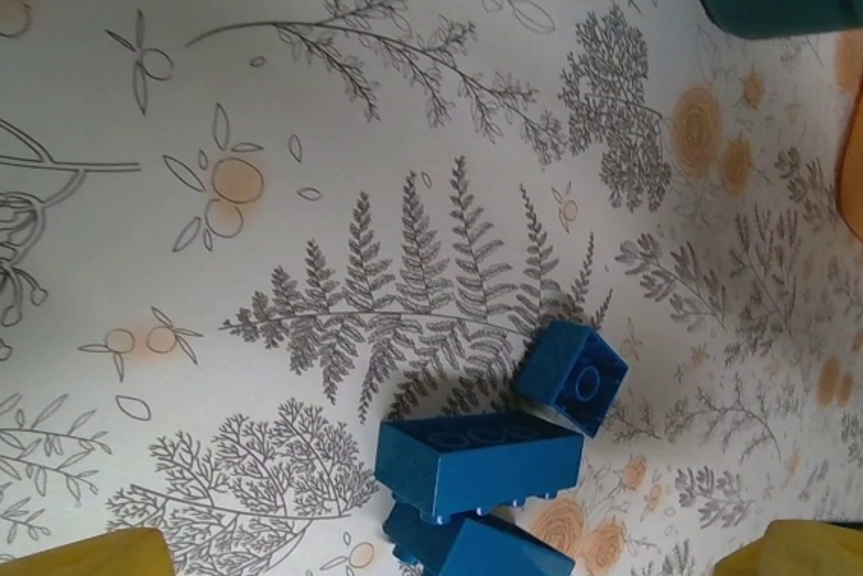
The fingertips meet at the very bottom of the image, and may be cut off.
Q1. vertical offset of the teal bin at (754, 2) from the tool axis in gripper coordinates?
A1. Up: 8.9 cm.

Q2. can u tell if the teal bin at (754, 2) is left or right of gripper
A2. Right.

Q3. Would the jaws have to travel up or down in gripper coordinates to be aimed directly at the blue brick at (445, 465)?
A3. Down.

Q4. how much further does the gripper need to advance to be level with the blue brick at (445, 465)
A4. 6.4 cm.

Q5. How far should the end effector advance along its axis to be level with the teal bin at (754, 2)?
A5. 19.7 cm.

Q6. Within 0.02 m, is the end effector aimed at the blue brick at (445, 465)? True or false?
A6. False.

